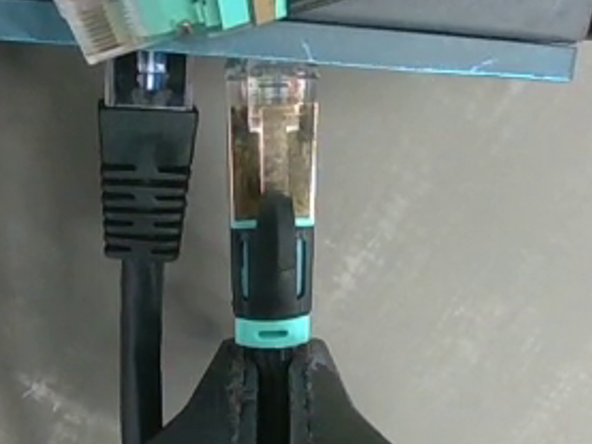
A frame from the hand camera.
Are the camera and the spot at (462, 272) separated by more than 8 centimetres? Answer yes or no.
yes
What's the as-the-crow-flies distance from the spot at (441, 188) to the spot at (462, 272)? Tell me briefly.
Around 1.8 centimetres, point to point.
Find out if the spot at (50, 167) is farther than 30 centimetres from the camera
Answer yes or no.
no
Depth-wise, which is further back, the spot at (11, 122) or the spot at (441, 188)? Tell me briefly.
The spot at (441, 188) sits farther back.
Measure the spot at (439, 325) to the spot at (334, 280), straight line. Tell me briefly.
About 2.4 centimetres apart.
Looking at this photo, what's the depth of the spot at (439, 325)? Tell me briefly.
Estimated at 16.5 centimetres.
